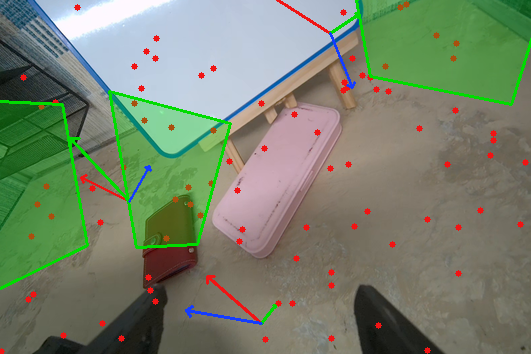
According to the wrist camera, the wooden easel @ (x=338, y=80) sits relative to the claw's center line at 2.1 in up.
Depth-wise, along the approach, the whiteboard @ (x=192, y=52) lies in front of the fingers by 8.7 in.
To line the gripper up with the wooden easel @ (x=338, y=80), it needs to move 4.0 in right.
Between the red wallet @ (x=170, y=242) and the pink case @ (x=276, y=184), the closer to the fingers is the pink case.
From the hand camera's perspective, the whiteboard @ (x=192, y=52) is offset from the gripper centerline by 3.4 in up.
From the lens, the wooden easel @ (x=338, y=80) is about 11.8 in away.
